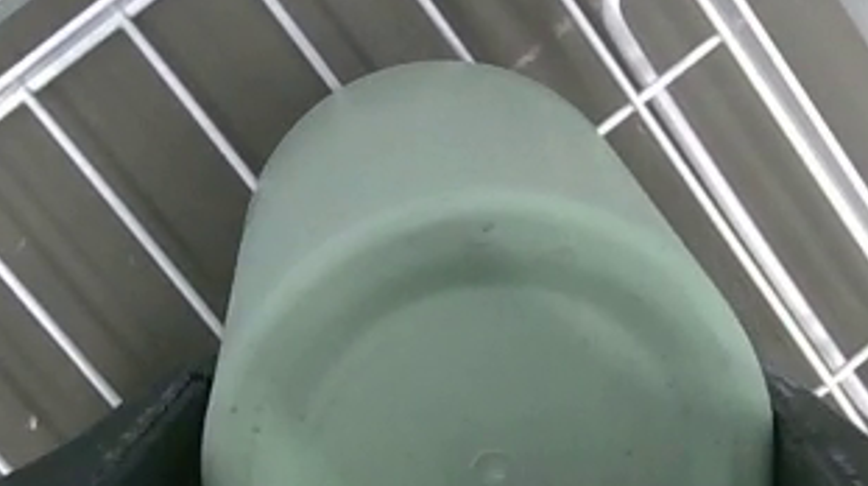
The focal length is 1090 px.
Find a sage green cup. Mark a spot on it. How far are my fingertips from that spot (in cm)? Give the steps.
Where the fingertips would meet: pixel (481, 385), depth ≈ 14.9 cm
Sage green cup: pixel (489, 459), depth ≈ 11.2 cm
Forward = object depth - fingertip depth = 11.2 - 14.9 = -3.7 cm
Right of the fingertips ≈ 0.1 cm
Down from the fingertips ≈ 0.3 cm
Straight-line distance = sqrt(forward^2 + right^2 + down^2) = sqrt((-3.7)^2 + 0.1^2 + 0.3^2) = 3.7 cm
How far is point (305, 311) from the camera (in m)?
0.109
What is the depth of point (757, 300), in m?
0.302
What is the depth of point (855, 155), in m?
0.307
